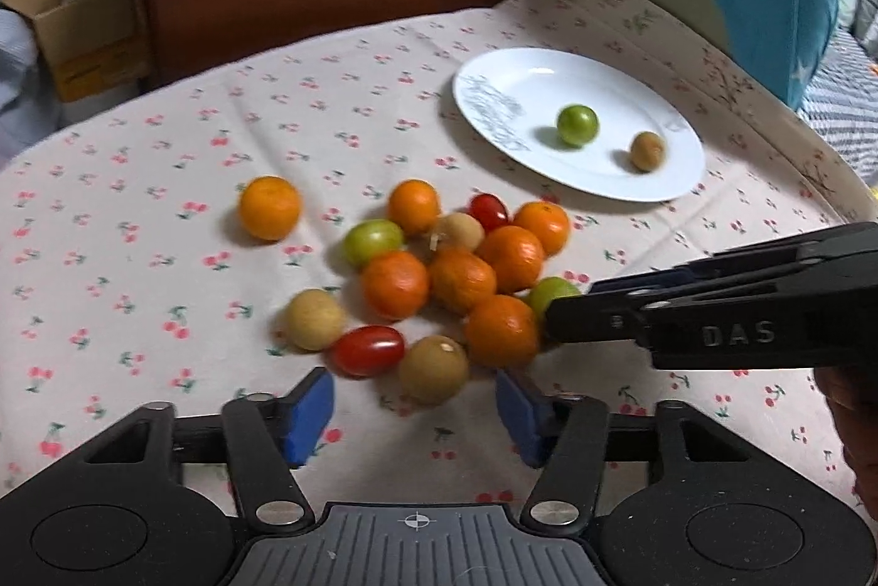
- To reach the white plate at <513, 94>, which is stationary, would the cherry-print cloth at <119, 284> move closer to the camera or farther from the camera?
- farther
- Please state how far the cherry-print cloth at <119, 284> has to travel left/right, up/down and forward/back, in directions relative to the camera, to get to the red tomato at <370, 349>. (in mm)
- right by 141 mm, down by 24 mm, back by 24 mm
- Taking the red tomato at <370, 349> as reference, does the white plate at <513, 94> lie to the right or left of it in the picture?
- right
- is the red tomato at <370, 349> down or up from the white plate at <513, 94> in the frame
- down
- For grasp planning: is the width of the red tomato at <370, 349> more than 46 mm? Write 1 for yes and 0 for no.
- 0
